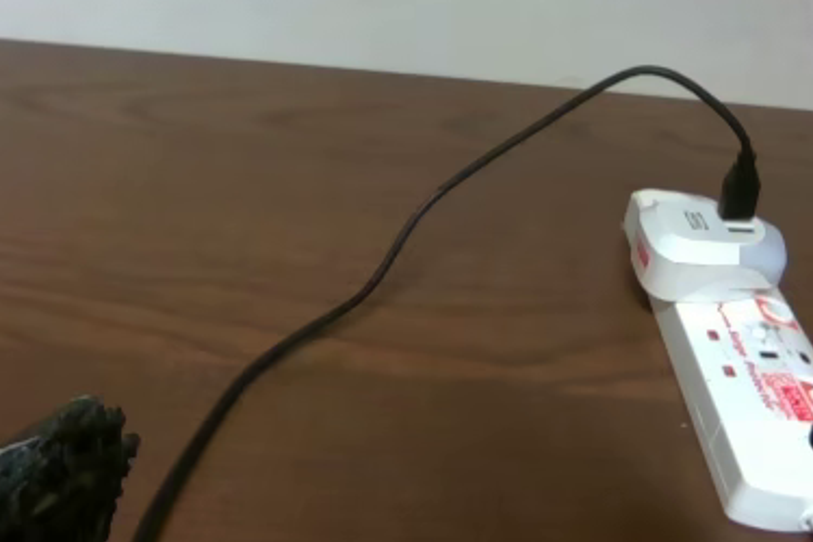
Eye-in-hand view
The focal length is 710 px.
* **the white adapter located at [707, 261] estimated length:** 155mm
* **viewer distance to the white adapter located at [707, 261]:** 327mm
